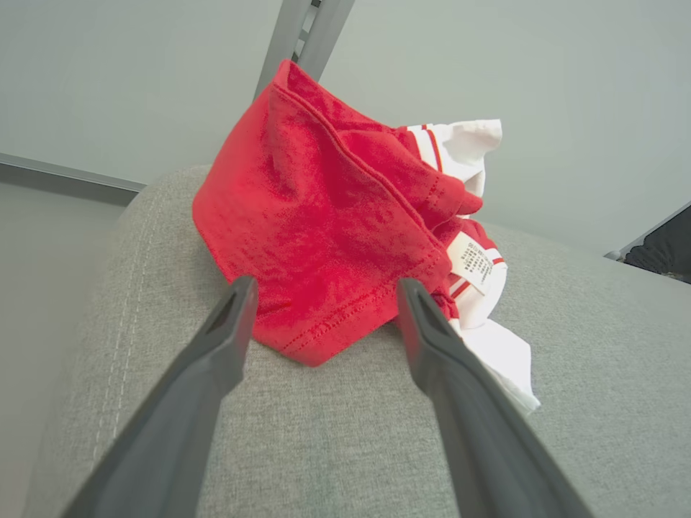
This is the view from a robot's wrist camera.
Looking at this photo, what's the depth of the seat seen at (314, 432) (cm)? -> 15.7cm
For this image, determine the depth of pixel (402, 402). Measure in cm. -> 18.4cm
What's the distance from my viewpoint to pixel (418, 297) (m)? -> 0.100m
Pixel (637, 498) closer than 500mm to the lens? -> yes
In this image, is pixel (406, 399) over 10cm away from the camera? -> yes
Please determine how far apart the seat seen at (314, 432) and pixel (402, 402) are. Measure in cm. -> 5.3cm
